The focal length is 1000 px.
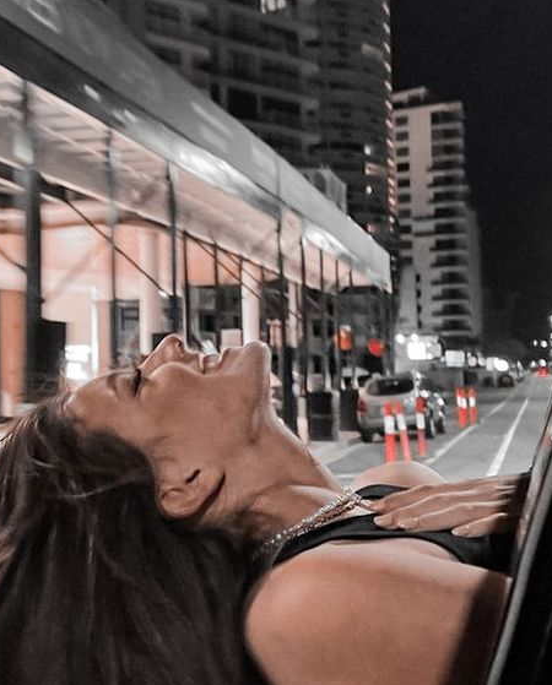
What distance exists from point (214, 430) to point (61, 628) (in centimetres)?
48

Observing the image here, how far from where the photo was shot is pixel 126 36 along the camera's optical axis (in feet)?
33.9

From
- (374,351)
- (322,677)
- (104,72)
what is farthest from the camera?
(374,351)

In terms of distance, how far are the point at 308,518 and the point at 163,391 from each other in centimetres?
37

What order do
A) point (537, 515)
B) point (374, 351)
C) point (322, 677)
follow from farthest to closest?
point (374, 351), point (322, 677), point (537, 515)

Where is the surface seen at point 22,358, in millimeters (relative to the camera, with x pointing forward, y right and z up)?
(9361, -2380, -149)

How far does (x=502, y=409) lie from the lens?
115ft

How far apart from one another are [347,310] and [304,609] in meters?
30.6

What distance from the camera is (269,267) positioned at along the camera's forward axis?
2450cm

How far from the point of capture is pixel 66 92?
29.7ft

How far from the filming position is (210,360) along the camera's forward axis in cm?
205

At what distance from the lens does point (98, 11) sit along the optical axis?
9.52 meters

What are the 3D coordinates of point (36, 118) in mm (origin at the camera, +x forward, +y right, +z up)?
(9699, -2352, 2202)

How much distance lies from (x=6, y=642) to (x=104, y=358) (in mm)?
14374

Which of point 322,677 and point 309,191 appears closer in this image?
point 322,677

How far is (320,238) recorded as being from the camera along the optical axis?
838 inches

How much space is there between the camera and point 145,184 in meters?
13.0

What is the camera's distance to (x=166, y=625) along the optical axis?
5.41 feet

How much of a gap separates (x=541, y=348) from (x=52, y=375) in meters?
28.9

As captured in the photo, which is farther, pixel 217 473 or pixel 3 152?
pixel 3 152

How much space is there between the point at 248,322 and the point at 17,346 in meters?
9.14

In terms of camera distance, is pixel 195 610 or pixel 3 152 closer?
pixel 195 610

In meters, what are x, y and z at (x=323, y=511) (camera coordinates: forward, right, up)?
(1.82, 0.09, -0.31)
